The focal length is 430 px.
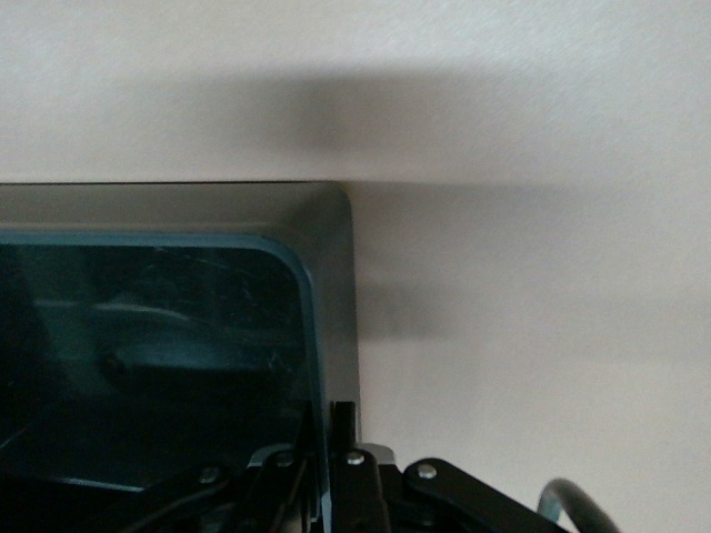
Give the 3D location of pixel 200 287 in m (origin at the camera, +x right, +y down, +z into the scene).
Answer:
(-0.083, 0.010, 0.226)

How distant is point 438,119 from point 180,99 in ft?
0.393

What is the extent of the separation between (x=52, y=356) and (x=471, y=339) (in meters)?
0.249

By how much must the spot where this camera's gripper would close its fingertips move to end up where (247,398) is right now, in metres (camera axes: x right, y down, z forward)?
(-0.054, 0.016, 0.087)

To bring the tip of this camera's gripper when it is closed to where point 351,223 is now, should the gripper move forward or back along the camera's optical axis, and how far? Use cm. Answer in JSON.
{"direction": "forward", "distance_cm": 4.1}

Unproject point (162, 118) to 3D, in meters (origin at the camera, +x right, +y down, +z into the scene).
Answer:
(-0.094, -0.072, 0.205)

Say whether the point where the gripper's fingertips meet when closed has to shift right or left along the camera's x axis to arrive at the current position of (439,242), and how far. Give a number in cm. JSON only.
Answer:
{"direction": "right", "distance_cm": 5.1}

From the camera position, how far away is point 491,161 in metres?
0.193

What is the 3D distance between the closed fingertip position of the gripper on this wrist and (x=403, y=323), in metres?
0.082

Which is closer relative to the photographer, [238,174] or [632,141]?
[632,141]

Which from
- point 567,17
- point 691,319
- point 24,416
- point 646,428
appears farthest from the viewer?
point 24,416

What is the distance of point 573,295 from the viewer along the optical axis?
0.696 feet

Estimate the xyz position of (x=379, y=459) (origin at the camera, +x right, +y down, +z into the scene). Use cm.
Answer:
(0.6, 5.8, 12.9)

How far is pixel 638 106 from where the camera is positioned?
6.92 inches

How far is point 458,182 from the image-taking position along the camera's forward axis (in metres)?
0.198

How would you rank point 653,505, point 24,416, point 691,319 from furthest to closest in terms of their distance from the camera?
point 24,416
point 653,505
point 691,319

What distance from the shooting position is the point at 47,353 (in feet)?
0.850

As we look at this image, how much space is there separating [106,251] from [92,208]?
0.339 feet

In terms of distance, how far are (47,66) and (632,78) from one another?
26.1cm

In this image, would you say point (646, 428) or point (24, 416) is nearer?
point (646, 428)

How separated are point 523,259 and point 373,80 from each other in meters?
0.109

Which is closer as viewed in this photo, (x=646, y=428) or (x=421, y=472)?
(x=421, y=472)

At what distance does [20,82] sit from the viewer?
20.7 cm

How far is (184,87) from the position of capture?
0.198 meters

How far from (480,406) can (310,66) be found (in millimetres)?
200

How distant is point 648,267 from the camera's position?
0.662ft

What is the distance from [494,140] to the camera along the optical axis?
18.9cm
